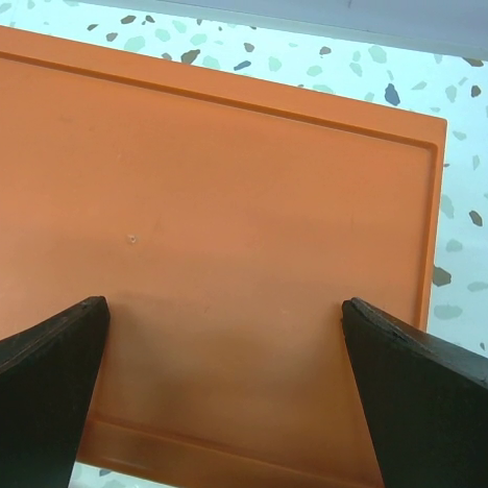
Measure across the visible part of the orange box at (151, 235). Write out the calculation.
Real size ~ 16.0 cm
Opposite edges: (103, 465), (188, 65)
Size in pixels = sqrt((188 - 103)**2 + (465 - 65)**2) = 409 px
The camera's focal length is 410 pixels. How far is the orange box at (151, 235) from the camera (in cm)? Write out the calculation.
Depth = focal length * real size / size in pixels = 410 * 16.0 / 409 = 16.0 cm
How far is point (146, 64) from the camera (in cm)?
17.7
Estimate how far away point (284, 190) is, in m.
0.166
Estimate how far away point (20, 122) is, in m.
0.171
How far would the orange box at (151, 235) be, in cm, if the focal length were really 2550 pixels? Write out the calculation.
Depth = focal length * real size / size in pixels = 2550 * 16.0 / 409 = 99.8 cm
